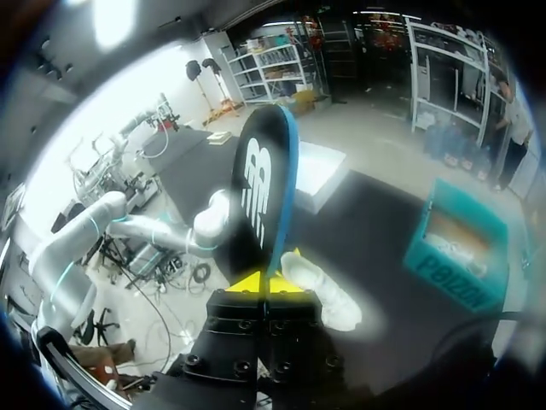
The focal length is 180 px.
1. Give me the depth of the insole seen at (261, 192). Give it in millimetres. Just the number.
123
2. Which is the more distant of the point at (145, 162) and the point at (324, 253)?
point at (145, 162)
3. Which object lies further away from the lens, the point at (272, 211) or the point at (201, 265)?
point at (201, 265)
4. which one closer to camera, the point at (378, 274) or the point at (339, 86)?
point at (378, 274)
